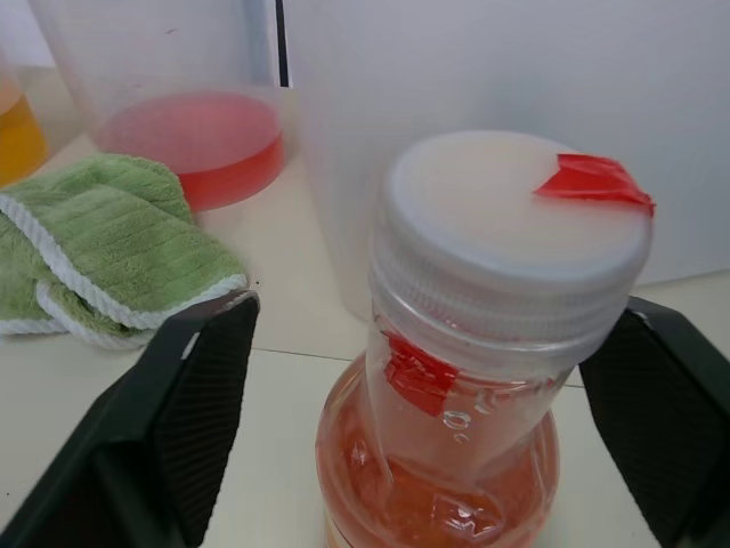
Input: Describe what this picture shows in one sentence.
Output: A clear bottle with a white screw top and reddish liquid stands between two black gripper fingers on a pale surface, with a folded green cloth and containers of red and orange liquid behind it.
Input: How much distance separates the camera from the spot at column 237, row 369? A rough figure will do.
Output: The depth is 3 inches.
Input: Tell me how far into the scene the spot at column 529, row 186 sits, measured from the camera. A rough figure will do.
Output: That's 3 inches.
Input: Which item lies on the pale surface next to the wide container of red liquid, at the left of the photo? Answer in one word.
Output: Cloth
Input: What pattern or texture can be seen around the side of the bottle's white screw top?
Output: It has fine vertical ridges.
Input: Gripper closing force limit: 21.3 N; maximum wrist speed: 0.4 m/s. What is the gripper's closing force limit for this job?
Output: 21.3 N
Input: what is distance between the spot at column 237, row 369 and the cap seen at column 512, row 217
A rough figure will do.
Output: My estimate is 2 inches.
